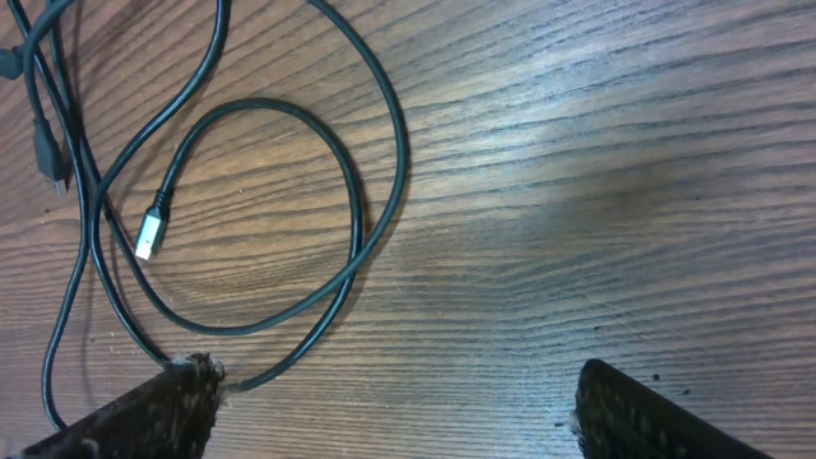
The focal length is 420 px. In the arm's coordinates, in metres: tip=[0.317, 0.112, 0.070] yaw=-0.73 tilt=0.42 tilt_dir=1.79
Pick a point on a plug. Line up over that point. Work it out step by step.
Plug: at (52, 166)
Going straight down, the gripper lands at: (472, 278)
Offset right in the picture ≈ -0.250 m
Offset up in the picture ≈ 0.041 m
Picture right, in the arm's axes = (cos(yaw), sin(yaw)) = (cos(-0.73), sin(-0.73)) = (0.745, -0.667)
Picture up, in the arm's axes = (-sin(yaw), cos(yaw)) = (0.667, 0.745)
Move = offset right × picture right + offset up × picture up = -0.250 × (0.745, -0.667) + 0.041 × (0.667, 0.745) = (-0.159, 0.197) m
Goal = tip + move = (0.317, 0.112) + (-0.159, 0.197) = (0.158, 0.309) m
Distance to move = √((-0.159)² + 0.197²) = 0.253 m
Already lined up (within 0.02 m)? 0.253 ≥ 0.02, so no
